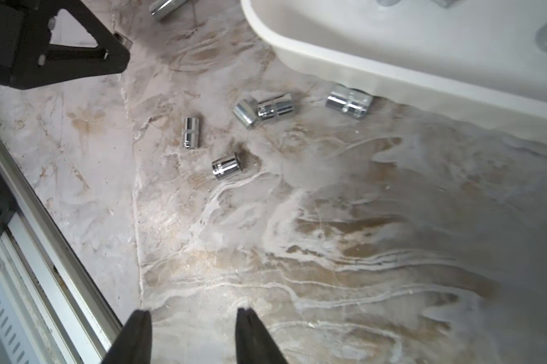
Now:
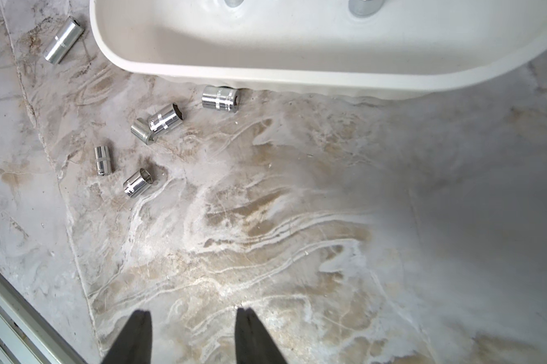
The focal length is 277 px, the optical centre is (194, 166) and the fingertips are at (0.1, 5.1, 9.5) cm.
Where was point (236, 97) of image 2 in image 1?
[370, 104]
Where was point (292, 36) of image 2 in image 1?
[453, 54]
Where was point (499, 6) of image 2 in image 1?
out of view
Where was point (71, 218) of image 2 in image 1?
[140, 182]
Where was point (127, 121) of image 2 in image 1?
[225, 99]
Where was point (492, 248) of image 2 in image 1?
out of view
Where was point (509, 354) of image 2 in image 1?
out of view
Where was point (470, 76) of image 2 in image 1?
out of view
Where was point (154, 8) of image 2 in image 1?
out of view
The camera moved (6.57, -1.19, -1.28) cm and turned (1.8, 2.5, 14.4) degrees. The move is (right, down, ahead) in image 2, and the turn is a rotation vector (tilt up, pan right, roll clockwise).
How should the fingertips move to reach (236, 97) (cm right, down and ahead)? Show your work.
Match in image 1: (370, 104)
Lens distortion: small
Corrected for the turn = (370, 104) rotated by (-1.8, -2.5, -14.4) degrees = (333, 76)
Shift in x = 333 − 236 = 97 px
Pixels from centre = 333 − 194 = 139 px
Depth = (focal length × move right − pixels from centre × move ahead) ÷ shift = (277 × 6.57 − 139 × (-1.28)) ÷ 97 = (1819.89 − (-177.92)) ÷ 97 = 1997.81 ÷ 97 = 20.6 cm
Right of the camera ≈ 3.2 cm
Down from the camera ≈ -4.8 cm
Offset = (right, down, depth) − fingertips = (3.2, -4.8, 20.6) − (0.1, 5.1, 9.5) = (3.1, -9.9, 11.1) cm
Is that point where the fingertips would close? no
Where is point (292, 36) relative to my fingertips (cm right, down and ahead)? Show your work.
Match in image 1: (453, 54)
Lens distortion: small
Corrected for the turn = (453, 54) rotated by (-1.8, -2.5, -14.4) degrees = (395, 12)
Shift in x = 395 − 292 = 103 px
Pixels from centre = 395 − 194 = 201 px
Depth = (focal length × move right − pixels from centre × move ahead) ÷ shift = (277 × 6.57 − 201 × (-1.28)) ÷ 103 = (1819.89 − (-257.28)) ÷ 103 = 2077.17 ÷ 103 = 20.2 cm
Right of the camera ≈ 7.2 cm
Down from the camera ≈ -8.9 cm
Offset = (right, down, depth) − fingertips = (7.2, -8.9, 20.2) − (0.1, 5.1, 9.5) = (7.1, -14.0, 10.7) cm
Is that point where the fingertips would close? no
